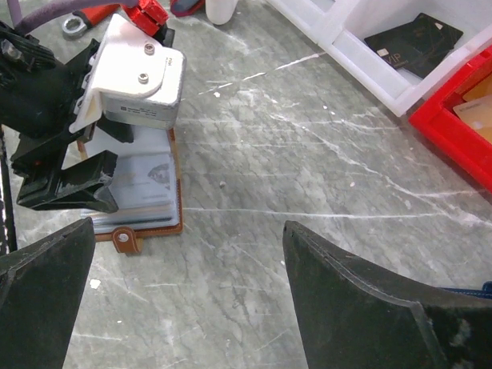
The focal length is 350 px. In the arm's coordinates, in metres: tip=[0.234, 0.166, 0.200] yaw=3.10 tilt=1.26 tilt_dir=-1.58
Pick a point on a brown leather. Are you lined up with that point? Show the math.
Brown leather: at (129, 243)
Spot straight below the gripper: (213, 283)
Gap right in the picture ≈ -0.077 m
Gap up in the picture ≈ 0.034 m
Picture right, in the arm's axes = (cos(yaw), sin(yaw)) = (cos(3.10), sin(3.10)) = (-0.999, 0.042)
Picture up, in the arm's axes = (-sin(yaw), cos(yaw)) = (-0.042, -0.999)
Move = gap right × picture right + gap up × picture up = -0.077 × (-0.999, 0.042) + 0.034 × (-0.042, -0.999) = (0.075, -0.037) m
Target = tip + move = (0.234, 0.166) + (0.075, -0.037) = (0.309, 0.129) m
Distance to move = √(0.075² + (-0.037)²) = 0.084 m
Lined up (within 0.02 m)? 0.084 ≥ 0.02, so no
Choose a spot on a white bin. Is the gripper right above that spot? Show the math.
White bin: at (341, 21)
Spot straight below the gripper: (213, 283)
Gap right in the picture ≈ 0.138 m
Gap up in the picture ≈ 0.258 m
Picture right, in the arm's axes = (cos(yaw), sin(yaw)) = (cos(3.10), sin(3.10)) = (-0.999, 0.042)
Picture up, in the arm's axes = (-sin(yaw), cos(yaw)) = (-0.042, -0.999)
Move = gap right × picture right + gap up × picture up = 0.138 × (-0.999, 0.042) + 0.258 × (-0.042, -0.999) = (-0.149, -0.252) m
Target = tip + move = (0.234, 0.166) + (-0.149, -0.252) = (0.085, -0.086) m
Distance to move = √((-0.149)² + (-0.252)²) = 0.293 m
Lined up (within 0.02 m)? 0.293 ≥ 0.02, so no
